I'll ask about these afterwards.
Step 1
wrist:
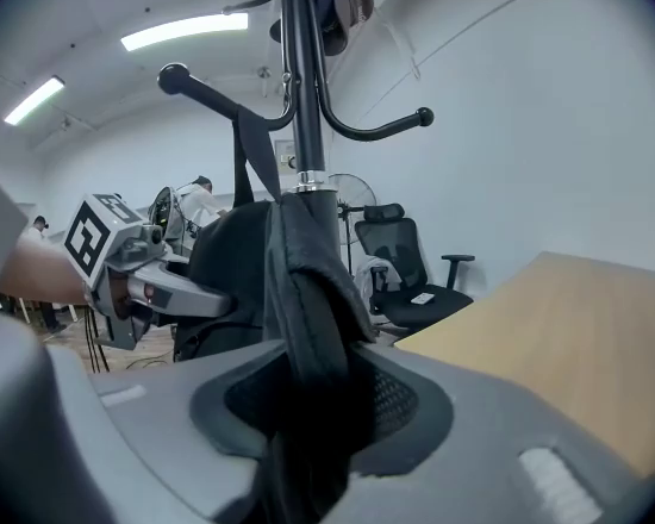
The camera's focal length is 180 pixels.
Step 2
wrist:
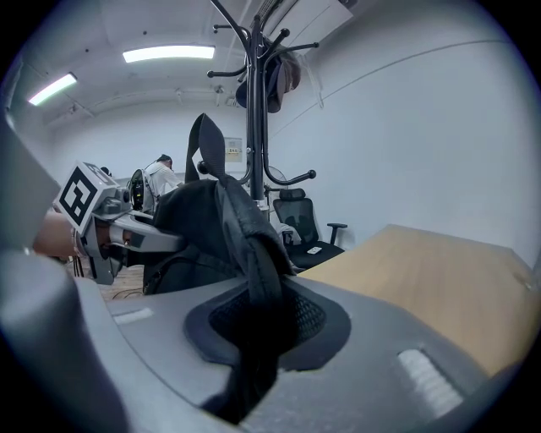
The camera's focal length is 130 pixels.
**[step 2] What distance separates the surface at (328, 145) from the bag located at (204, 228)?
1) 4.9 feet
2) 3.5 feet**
1)

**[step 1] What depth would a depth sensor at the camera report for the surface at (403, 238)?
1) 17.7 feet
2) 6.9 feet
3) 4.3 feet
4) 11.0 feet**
3)

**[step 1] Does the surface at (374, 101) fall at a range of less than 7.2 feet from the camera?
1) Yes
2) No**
1)

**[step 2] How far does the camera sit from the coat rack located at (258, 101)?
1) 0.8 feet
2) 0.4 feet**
1)

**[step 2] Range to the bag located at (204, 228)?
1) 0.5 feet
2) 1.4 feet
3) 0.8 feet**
1)

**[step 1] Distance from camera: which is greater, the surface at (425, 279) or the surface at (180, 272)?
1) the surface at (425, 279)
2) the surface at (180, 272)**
1)

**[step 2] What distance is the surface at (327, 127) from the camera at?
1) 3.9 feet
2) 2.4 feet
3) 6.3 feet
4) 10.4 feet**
1)

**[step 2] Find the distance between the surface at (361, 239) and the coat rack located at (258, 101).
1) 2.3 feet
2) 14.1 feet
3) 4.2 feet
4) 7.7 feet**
3)

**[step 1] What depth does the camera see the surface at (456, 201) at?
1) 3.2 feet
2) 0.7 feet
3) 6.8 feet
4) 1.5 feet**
1)

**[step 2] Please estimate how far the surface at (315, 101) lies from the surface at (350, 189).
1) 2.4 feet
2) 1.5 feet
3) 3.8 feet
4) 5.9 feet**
3)

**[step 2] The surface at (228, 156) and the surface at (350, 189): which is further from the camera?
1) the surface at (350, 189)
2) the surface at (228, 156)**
2)

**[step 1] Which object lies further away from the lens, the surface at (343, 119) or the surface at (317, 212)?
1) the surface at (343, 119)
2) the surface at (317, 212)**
1)

